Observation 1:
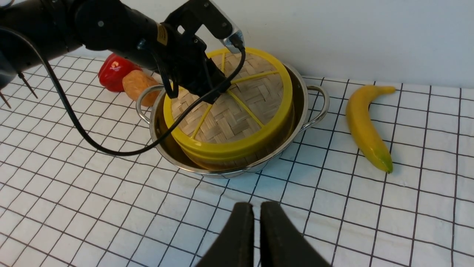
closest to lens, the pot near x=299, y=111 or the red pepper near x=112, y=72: the pot
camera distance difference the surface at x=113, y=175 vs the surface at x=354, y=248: 17.5 cm
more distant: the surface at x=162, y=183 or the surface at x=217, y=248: the surface at x=162, y=183
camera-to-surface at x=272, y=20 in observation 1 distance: 61.4 cm
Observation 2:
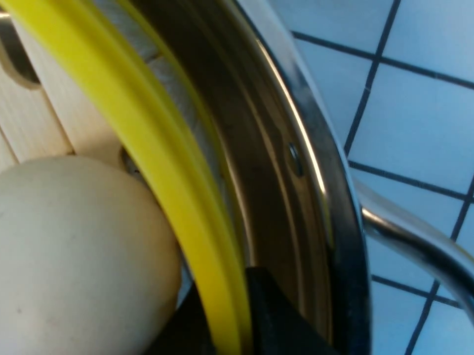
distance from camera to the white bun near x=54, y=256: 8.4 cm
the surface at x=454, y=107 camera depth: 16.7 cm
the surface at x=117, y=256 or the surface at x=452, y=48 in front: the surface at x=117, y=256
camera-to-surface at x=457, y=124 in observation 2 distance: 16.7 cm
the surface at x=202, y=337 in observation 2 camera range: 8.1 cm
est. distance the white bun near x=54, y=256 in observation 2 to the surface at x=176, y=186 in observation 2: 3.1 cm
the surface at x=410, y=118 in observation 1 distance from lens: 57.9 cm
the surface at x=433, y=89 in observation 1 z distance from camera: 60.6 cm
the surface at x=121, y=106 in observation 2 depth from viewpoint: 6.8 cm
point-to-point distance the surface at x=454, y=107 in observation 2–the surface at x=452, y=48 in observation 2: 2.1 cm
